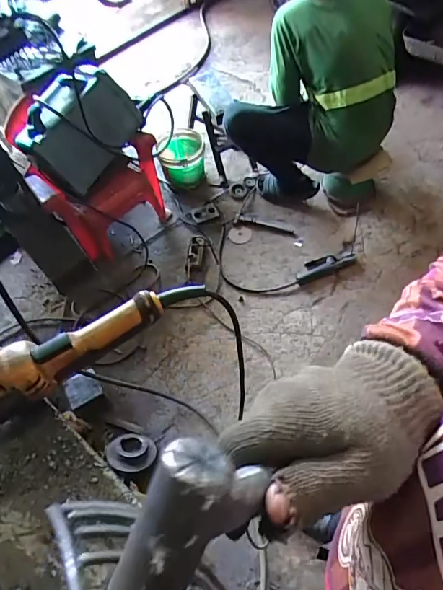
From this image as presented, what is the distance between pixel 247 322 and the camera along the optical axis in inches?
57.94

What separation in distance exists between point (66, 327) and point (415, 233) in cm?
130.3

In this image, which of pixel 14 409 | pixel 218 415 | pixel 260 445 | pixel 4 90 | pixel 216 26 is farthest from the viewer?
pixel 216 26

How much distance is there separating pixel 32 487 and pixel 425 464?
0.342m

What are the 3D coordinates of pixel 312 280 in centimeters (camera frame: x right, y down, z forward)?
(32.0, -4.9, 152.7)

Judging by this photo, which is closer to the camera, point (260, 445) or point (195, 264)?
point (260, 445)

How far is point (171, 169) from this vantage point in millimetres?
1697

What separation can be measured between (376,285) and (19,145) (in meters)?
1.255

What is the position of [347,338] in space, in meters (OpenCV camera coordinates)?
(0.410, 0.142, 1.419)

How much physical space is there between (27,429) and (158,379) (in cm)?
95.9

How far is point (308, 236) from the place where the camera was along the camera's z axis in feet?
5.381

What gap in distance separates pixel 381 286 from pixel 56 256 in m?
1.139

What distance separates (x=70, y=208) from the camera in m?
1.485

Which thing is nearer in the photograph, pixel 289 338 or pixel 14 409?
pixel 14 409

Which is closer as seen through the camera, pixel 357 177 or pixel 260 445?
pixel 260 445

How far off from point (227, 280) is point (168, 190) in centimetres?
47.8

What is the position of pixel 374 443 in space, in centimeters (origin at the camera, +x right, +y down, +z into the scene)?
(7.8, 7.6, 22.2)

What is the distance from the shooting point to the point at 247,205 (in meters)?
1.718

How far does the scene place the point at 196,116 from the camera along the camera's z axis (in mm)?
1806

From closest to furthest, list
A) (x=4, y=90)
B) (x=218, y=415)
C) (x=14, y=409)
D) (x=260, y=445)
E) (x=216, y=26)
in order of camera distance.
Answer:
(x=260, y=445), (x=14, y=409), (x=218, y=415), (x=4, y=90), (x=216, y=26)

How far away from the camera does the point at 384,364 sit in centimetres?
27.2

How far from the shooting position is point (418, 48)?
1.715 meters

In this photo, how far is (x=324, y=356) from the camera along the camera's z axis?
140.0 cm
